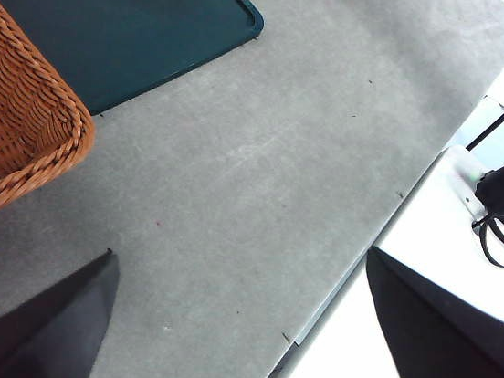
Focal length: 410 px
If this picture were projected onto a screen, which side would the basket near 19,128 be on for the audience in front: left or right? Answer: left
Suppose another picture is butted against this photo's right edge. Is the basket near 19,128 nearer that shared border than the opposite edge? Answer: no
